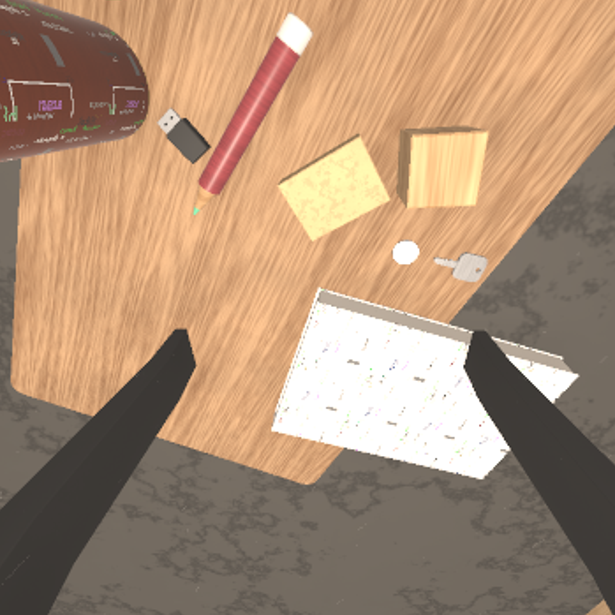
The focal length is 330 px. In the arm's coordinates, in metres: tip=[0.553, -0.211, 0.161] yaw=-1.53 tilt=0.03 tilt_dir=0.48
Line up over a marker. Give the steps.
Marker: at (252, 108)
Where the gripper would land: (331, 228)
Gap right in the image ~ -0.048 m
Gap up in the image ~ 0.083 m
Image right, in the arm's axes = (cos(yaw), sin(yaw)) = (cos(-1.53), sin(-1.53)) = (0.041, -0.999)
Image up, in the arm's axes = (-sin(yaw), cos(yaw)) = (0.999, 0.041)
Move = gap right * image right + gap up * image up = -0.048 * (0.041, -0.999) + 0.083 * (0.999, 0.041) = (0.081, 0.051) m
New position = tip + move = (0.553, -0.211) + (0.081, 0.051) = (0.634, -0.160) m
Distance to move = sqrt(0.081**2 + 0.051**2) = 0.096 m
Already lined up (within 0.02 m)? 0.096 >= 0.02, so no
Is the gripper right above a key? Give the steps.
Key: at (466, 266)
Where the gripper would land: (331, 228)
Gap right in the image ~ 0.107 m
Gap up in the image ~ -0.031 m
Image right, in the arm's axes = (cos(yaw), sin(yaw)) = (cos(-1.53), sin(-1.53)) = (0.041, -0.999)
Image up, in the arm's axes = (-sin(yaw), cos(yaw)) = (0.999, 0.041)
Move = gap right * image right + gap up * image up = 0.107 * (0.041, -0.999) + (-0.031) * (0.999, 0.041) = (-0.027, -0.108) m
New position = tip + move = (0.553, -0.211) + (-0.027, -0.108) = (0.526, -0.319) m
Distance to move = sqrt((-0.027)**2 + (-0.108)**2) = 0.111 m
Lined up (within 0.02 m)? 0.111 >= 0.02, so no
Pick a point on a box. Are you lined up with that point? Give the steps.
Box: at (333, 189)
Where the gripper would land: (331, 228)
Gap right in the image ~ 0.001 m
Gap up in the image ~ 0.035 m
Image right, in the arm's axes = (cos(yaw), sin(yaw)) = (cos(-1.53), sin(-1.53)) = (0.041, -0.999)
Image up, in the arm's axes = (-sin(yaw), cos(yaw)) = (0.999, 0.041)
Move = gap right * image right + gap up * image up = 0.001 * (0.041, -0.999) + 0.035 * (0.999, 0.041) = (0.035, 0.000) m
New position = tip + move = (0.553, -0.211) + (0.035, 0.000) = (0.588, -0.211) m
Distance to move = sqrt(0.035**2 + 0.000**2) = 0.035 m
Lined up (within 0.02 m)? 0.035 >= 0.02, so no
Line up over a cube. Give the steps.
Cube: at (441, 166)
Where the gripper would land: (331, 228)
Gap right in the image ~ 0.063 m
Gap up in the image ~ 0.052 m
Image right, in the arm's axes = (cos(yaw), sin(yaw)) = (cos(-1.53), sin(-1.53)) = (0.041, -0.999)
Image up, in the arm's axes = (-sin(yaw), cos(yaw)) = (0.999, 0.041)
Move = gap right * image right + gap up * image up = 0.063 * (0.041, -0.999) + 0.052 * (0.999, 0.041) = (0.055, -0.061) m
New position = tip + move = (0.553, -0.211) + (0.055, -0.061) = (0.608, -0.272) m
Distance to move = sqrt(0.055**2 + (-0.061)**2) = 0.082 m
Already lined up (within 0.02 m)? 0.082 >= 0.02, so no
